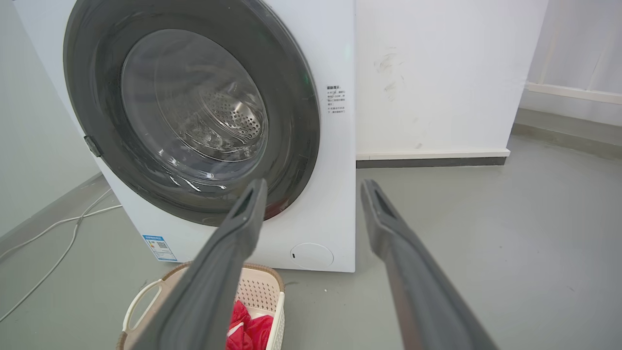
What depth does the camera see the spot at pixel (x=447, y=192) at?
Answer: I'd estimate 94.2 centimetres.
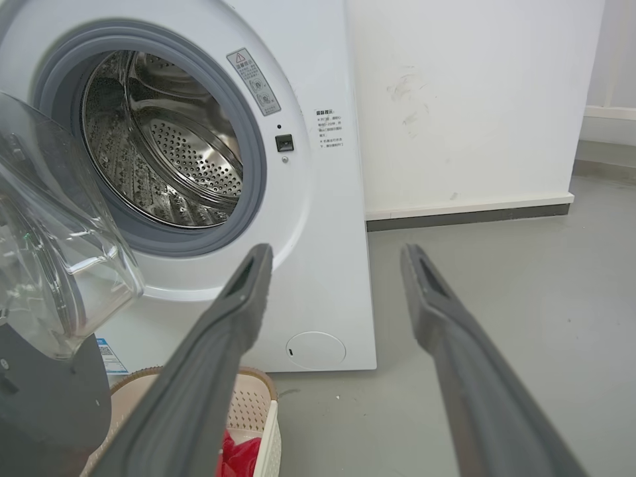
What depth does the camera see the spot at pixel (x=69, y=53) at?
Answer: I'd estimate 41.6 centimetres.
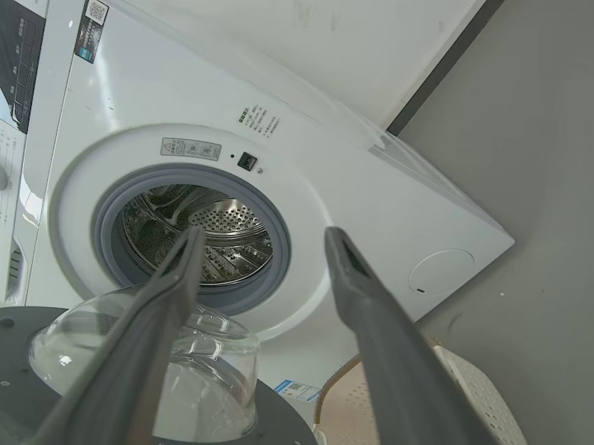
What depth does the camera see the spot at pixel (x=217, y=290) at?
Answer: I'd estimate 66.1 centimetres.
